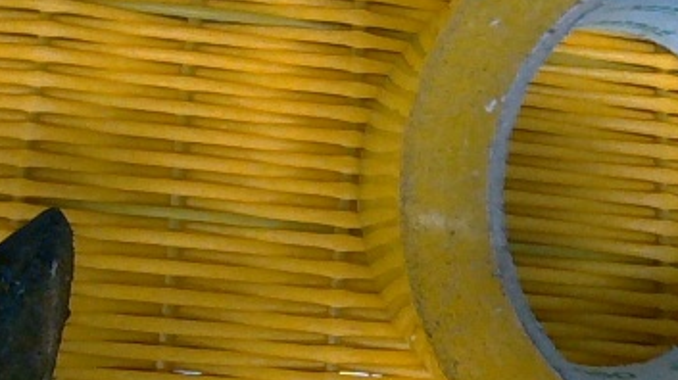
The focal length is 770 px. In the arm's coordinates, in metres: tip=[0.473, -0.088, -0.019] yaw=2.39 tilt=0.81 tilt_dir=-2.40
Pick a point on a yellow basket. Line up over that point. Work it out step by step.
Yellow basket: at (169, 79)
Spot straight below the gripper: (333, 273)
Error right in the image ≈ -0.037 m
Error up in the image ≈ 0.039 m
Image right, in the arm's axes = (cos(yaw), sin(yaw)) = (cos(2.39), sin(2.39)) = (-0.731, 0.683)
Image up, in the arm's axes = (-sin(yaw), cos(yaw)) = (-0.683, -0.731)
Move = error right × image right + error up × image up = -0.037 × (-0.731, 0.683) + 0.039 × (-0.683, -0.731) = (0.000, -0.054) m
New position = tip + move = (0.473, -0.088) + (0.000, -0.054) = (0.473, -0.142) m
Length of the move = √(0.000² + (-0.054)²) = 0.054 m
Lined up before moving (within 0.02 m)? 0.054 ≥ 0.02, so no
